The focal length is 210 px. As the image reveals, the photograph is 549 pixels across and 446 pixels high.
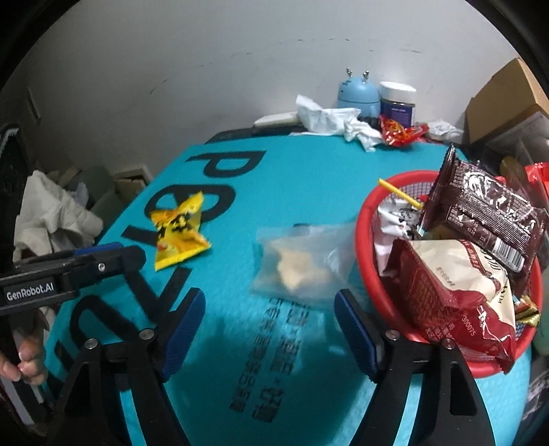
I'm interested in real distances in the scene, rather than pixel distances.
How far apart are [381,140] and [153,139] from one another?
708 mm

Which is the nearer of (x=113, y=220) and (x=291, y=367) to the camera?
(x=291, y=367)

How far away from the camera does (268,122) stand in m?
0.40

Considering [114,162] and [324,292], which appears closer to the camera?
[324,292]

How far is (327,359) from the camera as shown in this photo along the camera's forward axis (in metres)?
0.13

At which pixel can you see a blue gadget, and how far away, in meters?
(357, 91), 0.285 meters

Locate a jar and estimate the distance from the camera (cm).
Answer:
(398, 100), 26.7 cm

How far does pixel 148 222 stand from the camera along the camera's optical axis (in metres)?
0.28

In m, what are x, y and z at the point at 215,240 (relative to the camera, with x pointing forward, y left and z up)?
(0.227, 0.060, -0.007)

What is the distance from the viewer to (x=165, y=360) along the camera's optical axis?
5.9 centimetres

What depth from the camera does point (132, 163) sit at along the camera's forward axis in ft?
2.47

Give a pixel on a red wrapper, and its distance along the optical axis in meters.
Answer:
(399, 132), 0.263 meters

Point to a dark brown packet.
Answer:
(487, 205)

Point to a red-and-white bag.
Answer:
[456,284]

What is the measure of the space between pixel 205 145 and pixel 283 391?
459 mm

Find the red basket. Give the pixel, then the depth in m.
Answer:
(365,219), 0.132 m

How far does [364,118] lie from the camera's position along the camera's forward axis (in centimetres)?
29.9

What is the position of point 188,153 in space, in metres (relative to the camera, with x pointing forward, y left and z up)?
(0.420, 0.183, 0.179)

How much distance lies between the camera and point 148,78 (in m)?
0.42

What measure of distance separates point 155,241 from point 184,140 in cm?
46.5

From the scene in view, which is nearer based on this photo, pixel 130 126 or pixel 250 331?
pixel 250 331

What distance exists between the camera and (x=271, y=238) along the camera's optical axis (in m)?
0.17

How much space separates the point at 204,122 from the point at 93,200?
0.80 m
